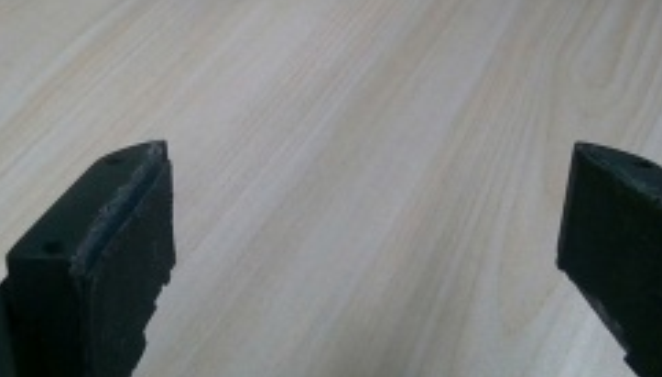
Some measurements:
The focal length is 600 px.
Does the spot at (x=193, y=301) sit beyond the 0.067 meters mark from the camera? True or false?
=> True
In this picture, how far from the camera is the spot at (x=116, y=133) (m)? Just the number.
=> 0.178
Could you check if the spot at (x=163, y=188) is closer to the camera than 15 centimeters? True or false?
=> True
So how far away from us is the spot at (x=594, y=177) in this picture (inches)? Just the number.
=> 3.6
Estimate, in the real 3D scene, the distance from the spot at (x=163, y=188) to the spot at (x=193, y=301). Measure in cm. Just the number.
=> 6.8
